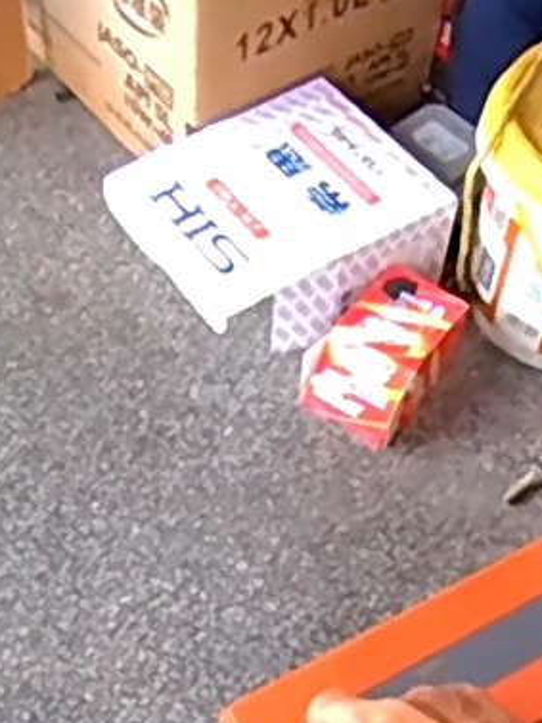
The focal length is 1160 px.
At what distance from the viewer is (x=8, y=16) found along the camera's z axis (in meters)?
0.961

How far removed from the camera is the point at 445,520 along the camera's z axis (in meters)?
0.758

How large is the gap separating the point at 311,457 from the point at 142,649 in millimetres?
178

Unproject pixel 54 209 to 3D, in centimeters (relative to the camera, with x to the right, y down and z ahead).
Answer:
(-17.0, -11.8, 90.8)

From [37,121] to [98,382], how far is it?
0.276 meters

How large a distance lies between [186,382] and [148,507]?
10.6cm

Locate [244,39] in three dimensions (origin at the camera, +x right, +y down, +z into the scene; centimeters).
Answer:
(-2.0, -21.9, 81.7)

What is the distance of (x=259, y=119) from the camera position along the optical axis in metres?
0.849

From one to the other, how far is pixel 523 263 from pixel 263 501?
23.0 cm

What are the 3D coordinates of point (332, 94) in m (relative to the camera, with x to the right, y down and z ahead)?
(0.043, -0.193, 0.872)

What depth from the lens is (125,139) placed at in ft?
3.107

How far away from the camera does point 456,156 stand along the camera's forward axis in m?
0.900

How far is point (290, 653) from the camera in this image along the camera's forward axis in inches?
27.24

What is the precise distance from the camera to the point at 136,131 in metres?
0.923

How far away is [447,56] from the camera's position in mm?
962

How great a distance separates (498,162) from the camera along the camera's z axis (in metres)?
0.747
